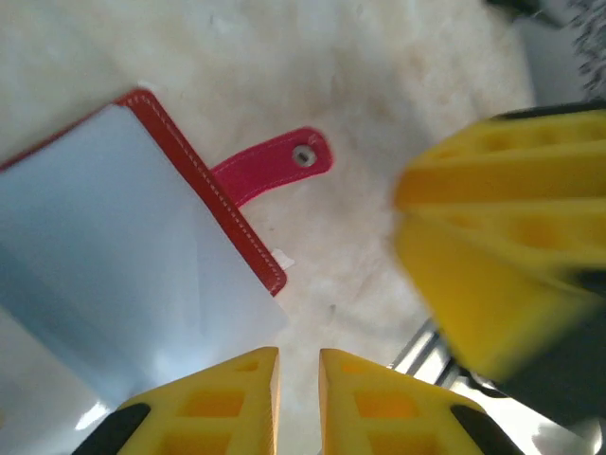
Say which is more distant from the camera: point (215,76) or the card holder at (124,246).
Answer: Point (215,76)
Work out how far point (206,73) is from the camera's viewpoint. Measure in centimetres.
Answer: 16.7 cm
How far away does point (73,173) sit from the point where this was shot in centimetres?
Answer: 12.1 cm
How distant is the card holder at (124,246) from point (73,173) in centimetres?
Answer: 2.9 cm
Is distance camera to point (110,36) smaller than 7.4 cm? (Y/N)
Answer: N
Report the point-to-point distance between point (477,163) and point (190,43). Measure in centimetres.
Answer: 13.2 cm
